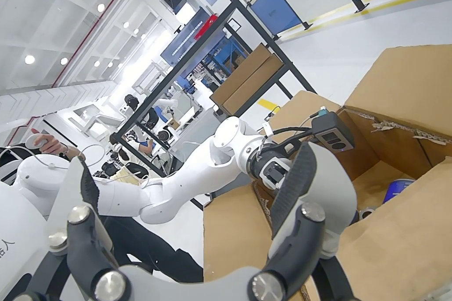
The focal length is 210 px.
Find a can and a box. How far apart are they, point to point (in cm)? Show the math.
Can: pixel (395, 187), depth ≈ 32.0 cm
Box: pixel (268, 68), depth ≈ 87.5 cm
Gap in the image plane ≈ 34.7 cm
Depth gap = 87.5 - 32.0 = 55.5 cm
Distance = √(gap in the image plane² + depth gap²) = √(34.7² + 55.5²) = 65.5 cm
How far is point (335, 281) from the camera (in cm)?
7.2
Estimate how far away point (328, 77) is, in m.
1.683
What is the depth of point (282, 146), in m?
0.350
